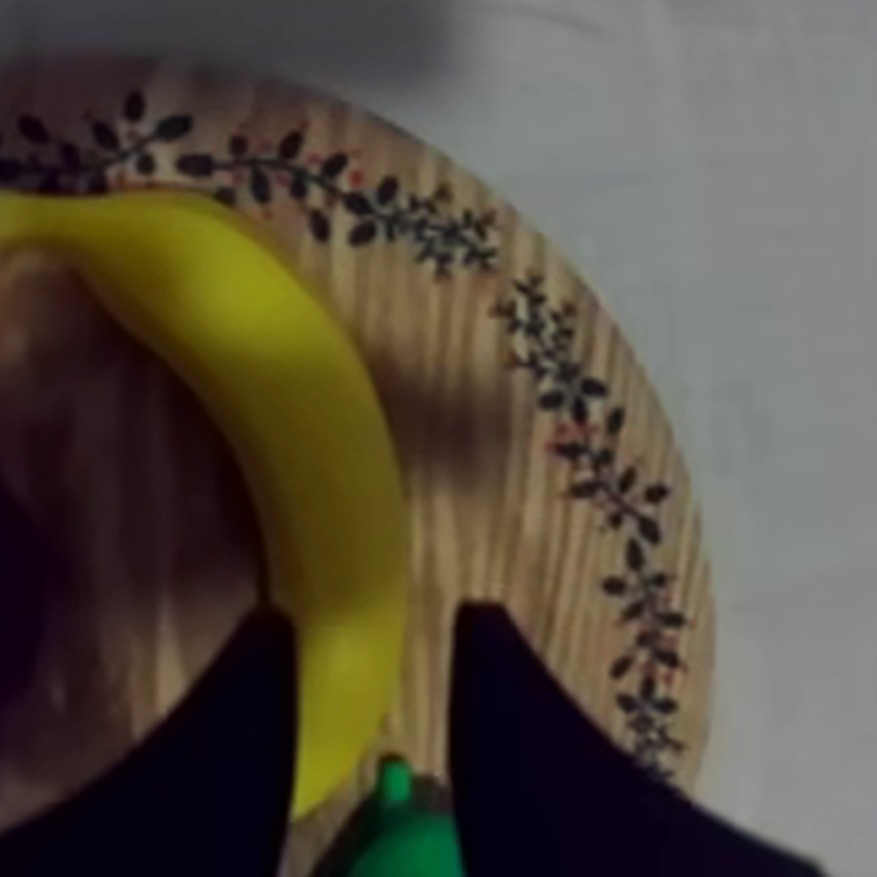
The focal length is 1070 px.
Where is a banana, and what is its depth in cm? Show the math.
Position in the image: (260, 392)
Endpoints: (125, 194), (388, 709)
Apparent span = sqrt((388 - 125)^2 + (709 - 194)^2) = 578 px
Actual span ≈ 12.0 cm
Distance = focal length * actual span / apparent span = 1070 * 12.0 / 578 = 22.2 cm
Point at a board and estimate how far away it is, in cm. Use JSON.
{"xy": [594, 446], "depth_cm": 26.1}
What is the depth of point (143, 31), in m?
0.219
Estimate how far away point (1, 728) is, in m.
0.220
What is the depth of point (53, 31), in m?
0.211
